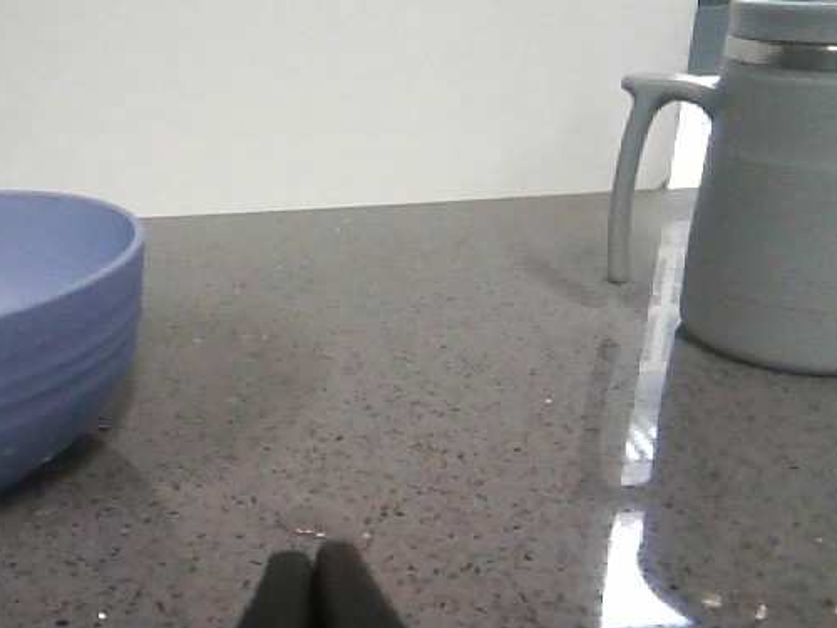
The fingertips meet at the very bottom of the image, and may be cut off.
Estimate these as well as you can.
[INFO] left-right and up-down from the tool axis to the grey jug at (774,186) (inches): 6.6 right; 1.3 up
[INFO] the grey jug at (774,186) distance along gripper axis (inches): 8.1
